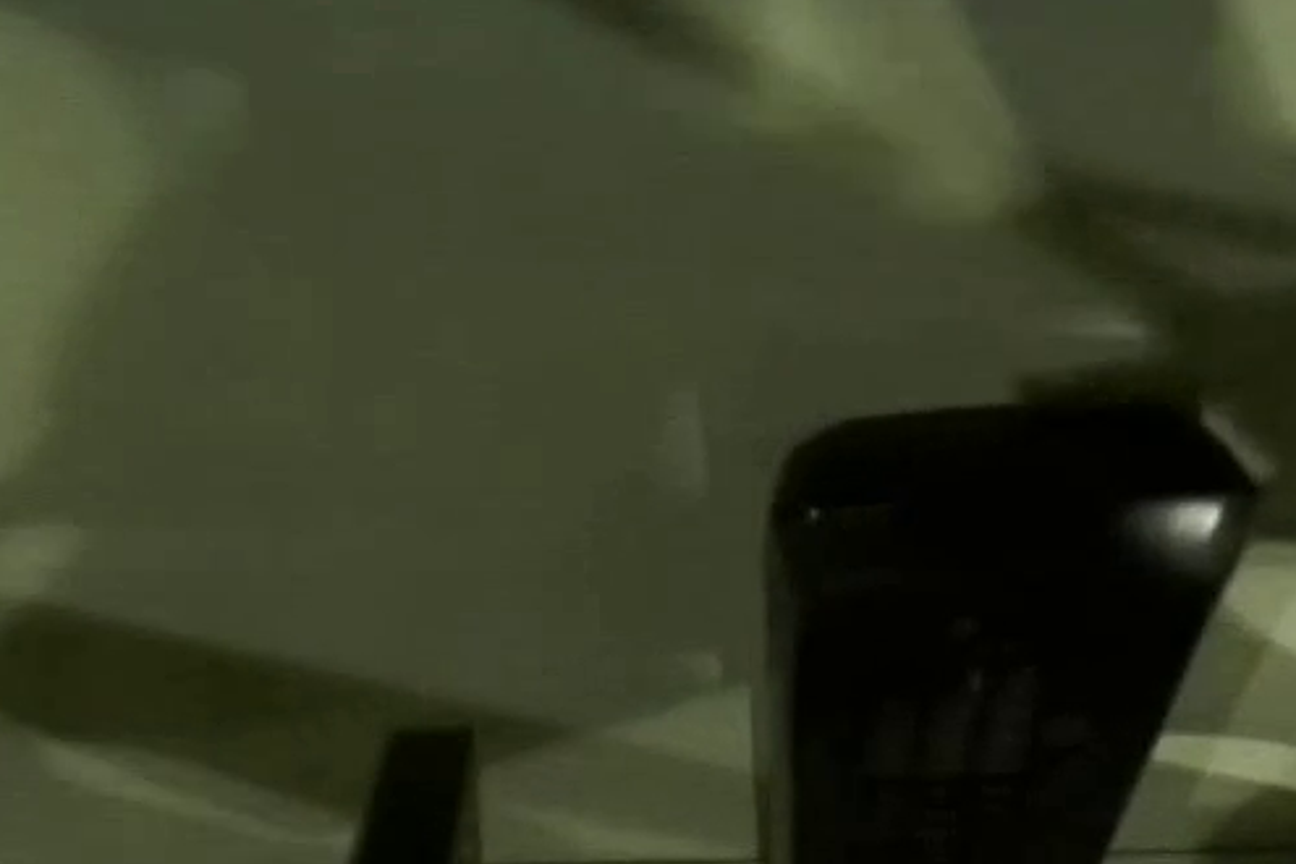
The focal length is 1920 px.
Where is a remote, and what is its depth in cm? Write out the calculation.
Location: (970, 684)
Endpoints: (762, 666), (1181, 679)
Apparent size = sqrt((1181 - 762)^2 + (679 - 666)^2) = 419 px
Actual size ≈ 5.1 cm
Distance from the camera = focal length * actual size / apparent size = 1920 * 5.1 / 419 = 23.4 cm
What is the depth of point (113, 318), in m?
0.198
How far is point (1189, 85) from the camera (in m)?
0.169
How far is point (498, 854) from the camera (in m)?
0.342
